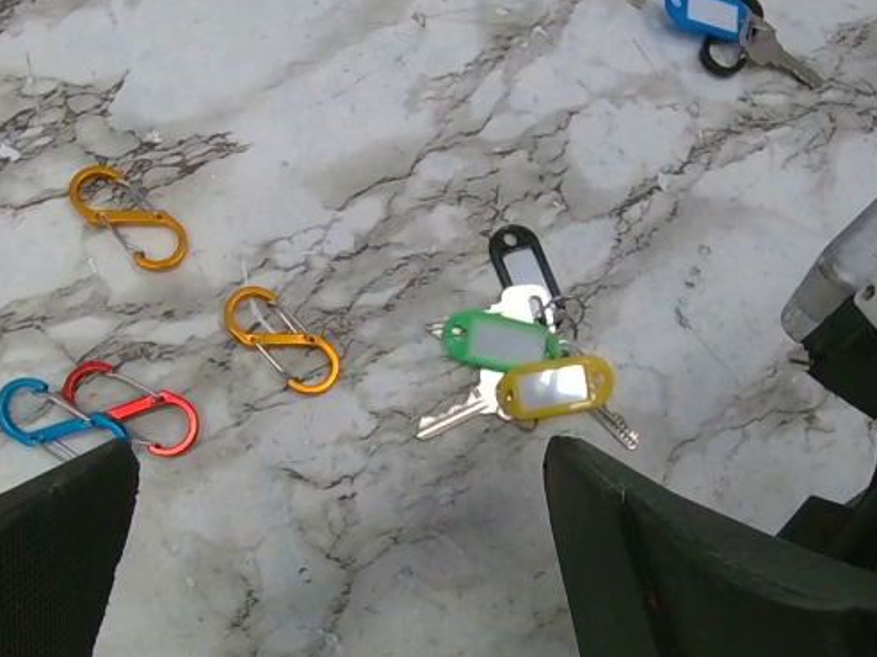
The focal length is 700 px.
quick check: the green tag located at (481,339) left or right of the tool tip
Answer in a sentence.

The lateral correction needed for the green tag located at (481,339) is to the right.

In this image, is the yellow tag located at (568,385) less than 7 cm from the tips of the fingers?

No.

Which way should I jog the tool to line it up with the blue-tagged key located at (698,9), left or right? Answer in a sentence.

To line up with the blue-tagged key located at (698,9), the gripper must shift right.

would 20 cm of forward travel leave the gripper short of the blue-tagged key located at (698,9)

Yes.

